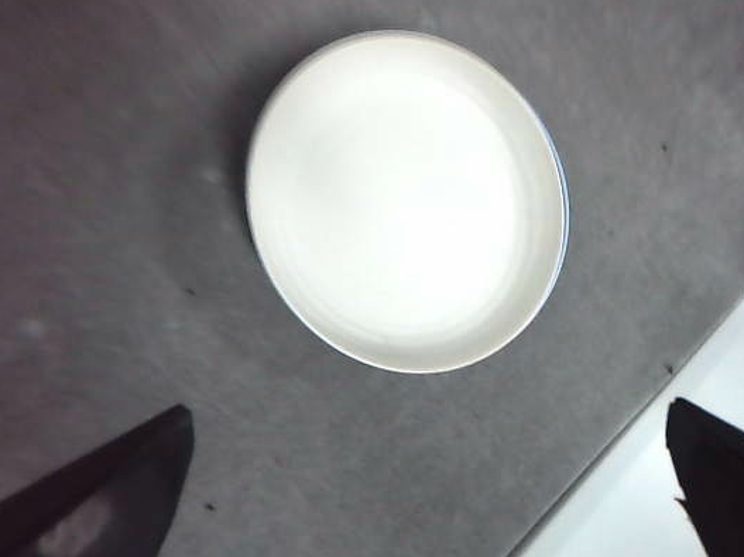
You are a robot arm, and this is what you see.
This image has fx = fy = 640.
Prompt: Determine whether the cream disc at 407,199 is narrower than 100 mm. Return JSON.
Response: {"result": false}

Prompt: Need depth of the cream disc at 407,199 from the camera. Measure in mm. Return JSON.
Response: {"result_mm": 405}

